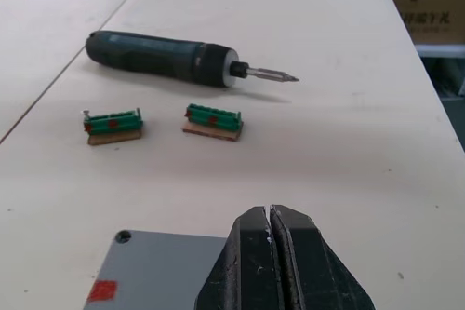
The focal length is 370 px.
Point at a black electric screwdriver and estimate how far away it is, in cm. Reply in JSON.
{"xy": [206, 63], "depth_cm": 33.4}
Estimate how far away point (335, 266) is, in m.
0.068
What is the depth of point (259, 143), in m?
0.297
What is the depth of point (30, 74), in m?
0.386
